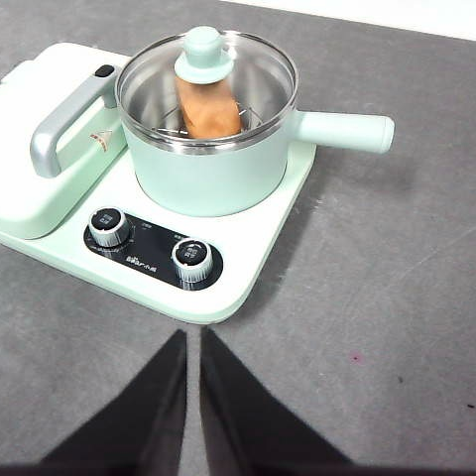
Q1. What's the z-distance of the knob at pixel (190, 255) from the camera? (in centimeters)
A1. 36.5 centimeters.

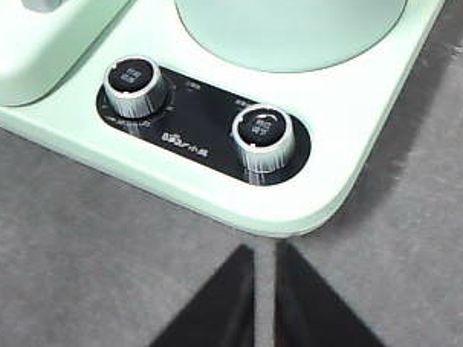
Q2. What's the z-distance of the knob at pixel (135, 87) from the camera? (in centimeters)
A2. 38.8 centimeters.

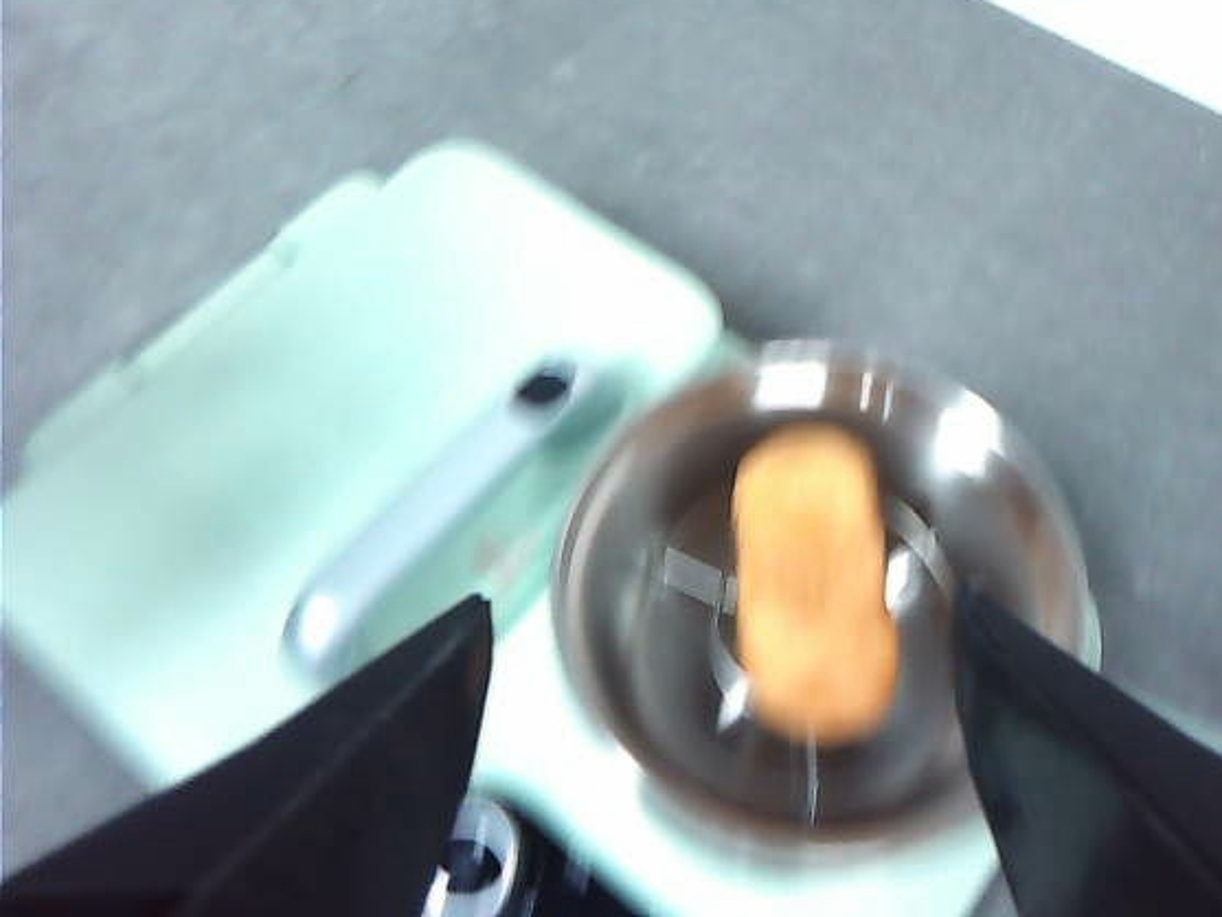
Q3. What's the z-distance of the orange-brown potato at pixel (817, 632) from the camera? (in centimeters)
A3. 28.3 centimeters.

